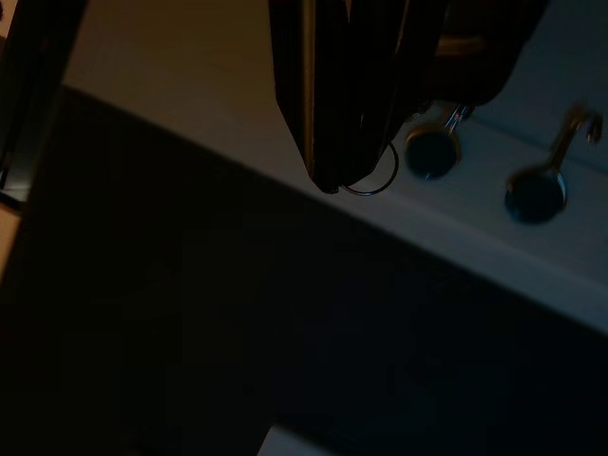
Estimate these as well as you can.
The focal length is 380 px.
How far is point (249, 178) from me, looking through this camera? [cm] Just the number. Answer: 17.3
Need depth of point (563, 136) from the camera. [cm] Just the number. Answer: 14.0
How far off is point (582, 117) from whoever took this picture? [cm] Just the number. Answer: 13.7
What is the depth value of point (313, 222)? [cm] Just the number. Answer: 17.1
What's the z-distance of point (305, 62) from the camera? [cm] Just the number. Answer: 7.0
